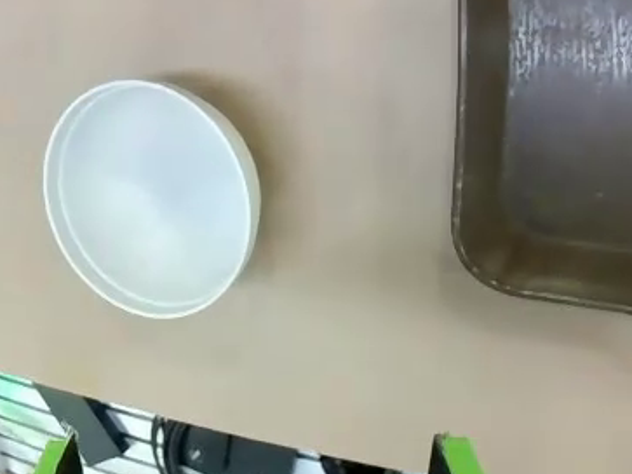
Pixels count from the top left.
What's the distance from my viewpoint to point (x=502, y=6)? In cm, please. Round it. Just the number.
24
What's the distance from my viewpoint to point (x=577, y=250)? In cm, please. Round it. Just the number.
27
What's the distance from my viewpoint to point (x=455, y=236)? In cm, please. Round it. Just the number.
26
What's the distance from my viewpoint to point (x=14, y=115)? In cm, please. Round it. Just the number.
35
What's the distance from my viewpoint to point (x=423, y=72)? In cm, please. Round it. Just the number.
27
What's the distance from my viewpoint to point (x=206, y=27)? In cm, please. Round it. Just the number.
29
